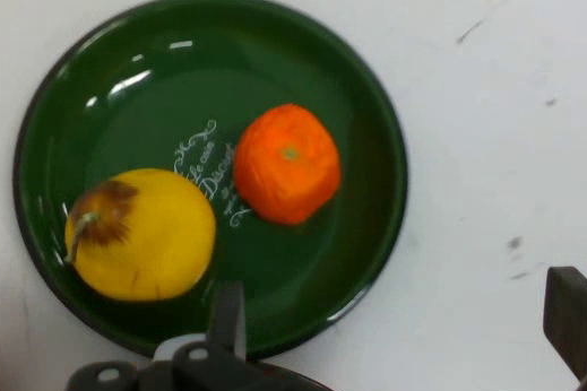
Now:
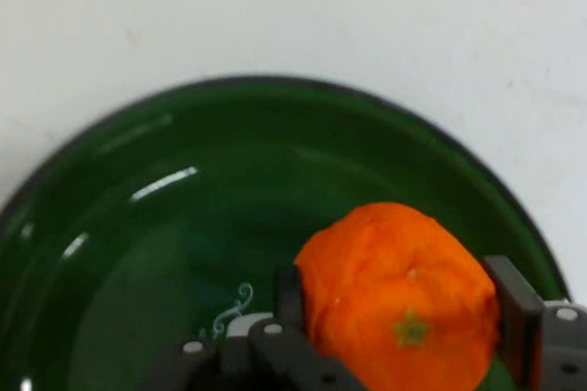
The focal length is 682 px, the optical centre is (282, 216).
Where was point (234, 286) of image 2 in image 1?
[205, 120]
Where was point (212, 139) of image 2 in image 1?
[200, 28]
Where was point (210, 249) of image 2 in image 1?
[190, 97]
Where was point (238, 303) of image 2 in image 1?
[206, 130]
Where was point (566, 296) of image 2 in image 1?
[395, 132]
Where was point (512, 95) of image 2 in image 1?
[391, 35]
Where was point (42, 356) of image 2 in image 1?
[77, 142]
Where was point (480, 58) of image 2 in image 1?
[374, 11]
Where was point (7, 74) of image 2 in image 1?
out of view
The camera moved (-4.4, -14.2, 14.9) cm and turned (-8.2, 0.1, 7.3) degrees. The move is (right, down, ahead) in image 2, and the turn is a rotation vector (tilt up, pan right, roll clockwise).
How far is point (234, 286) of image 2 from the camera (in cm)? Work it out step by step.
Match in image 1: (205, 120)
Lens distortion: small
Corrected for the turn = (205, 120) rotated by (8.2, -0.1, -7.3) degrees = (183, 29)
Parallax in y = 29 - 286 = -257 px
Pixels from centre = 29 - 216 = -187 px
Depth = (focal length × move down - pixels from centre × move ahead) / parallax = (682 × (-14.2) - (-187) × 14.9) / (-257) = (-9684.4 - (-2786.3)) / (-257) = -6898.1 / (-257) = 26.8 cm
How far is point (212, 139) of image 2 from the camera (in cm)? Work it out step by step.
Match in image 1: (200, 28)
Lens distortion: small
Corrected for the turn = (200, 28) rotated by (8.2, -0.1, -7.3) degrees = (164, -69)
Parallax in y = -69 - 139 = -208 px
Pixels from centre = -69 - 216 = -285 px
Depth = (focal length × move down - pixels from centre × move ahead) / parallax = (682 × (-14.2) - (-285) × 14.9) / (-208) = (-9684.4 - (-4246.5)) / (-208) = -5437.9 / (-208) = 26.1 cm
